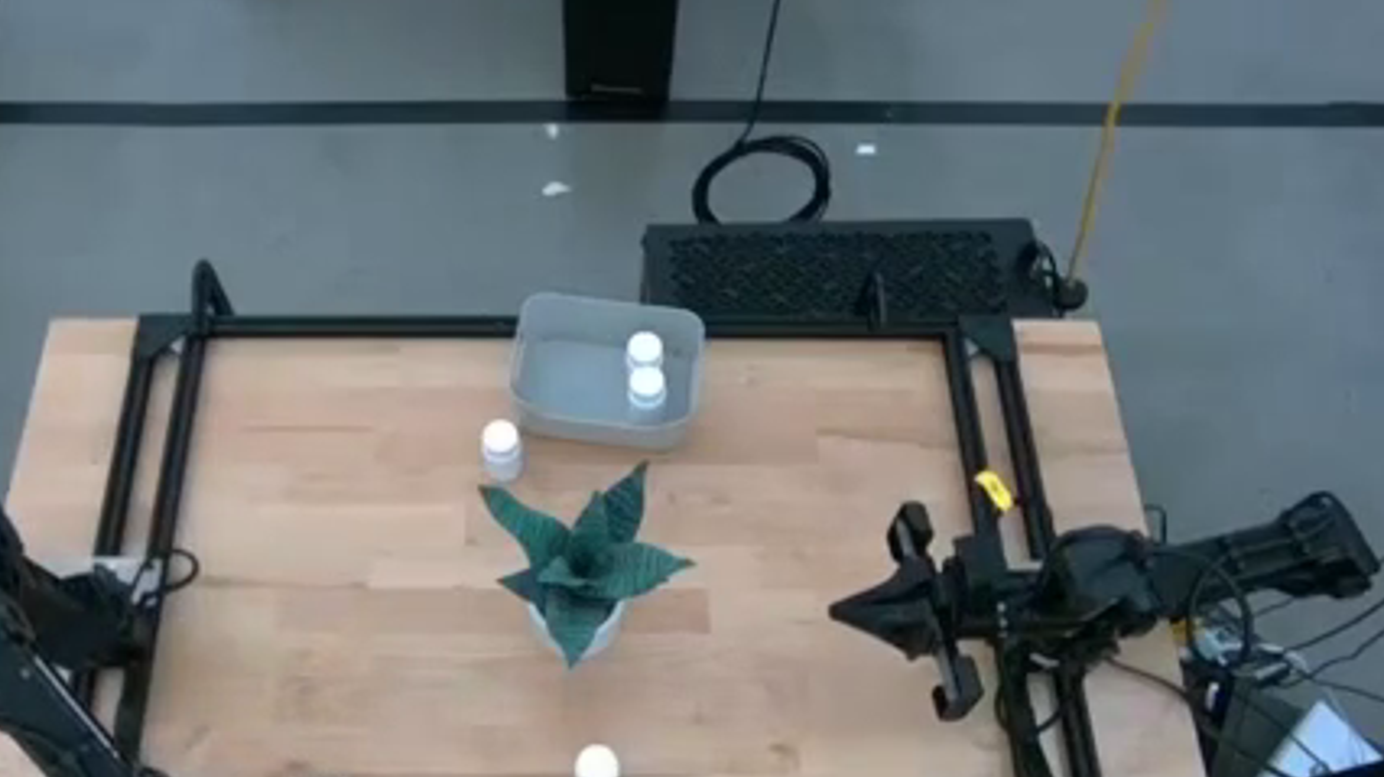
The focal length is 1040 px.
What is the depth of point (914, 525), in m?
0.87
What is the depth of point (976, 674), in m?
0.79
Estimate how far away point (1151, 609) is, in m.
0.84
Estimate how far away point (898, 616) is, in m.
0.83
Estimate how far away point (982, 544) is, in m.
0.80
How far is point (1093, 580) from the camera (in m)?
0.77
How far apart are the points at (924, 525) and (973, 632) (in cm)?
9.5
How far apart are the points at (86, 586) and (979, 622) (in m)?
0.75
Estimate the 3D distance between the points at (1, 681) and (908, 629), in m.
0.67
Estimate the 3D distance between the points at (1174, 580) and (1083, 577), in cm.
14.8
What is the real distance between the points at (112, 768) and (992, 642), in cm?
68.3
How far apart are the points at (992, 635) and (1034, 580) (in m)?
0.06
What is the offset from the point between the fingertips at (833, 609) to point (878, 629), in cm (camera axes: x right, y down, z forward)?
3.8, 1.6, 0.2
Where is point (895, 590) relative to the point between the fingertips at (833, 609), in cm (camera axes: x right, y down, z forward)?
5.0, -1.6, -0.3
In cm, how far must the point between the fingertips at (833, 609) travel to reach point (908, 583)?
6.3
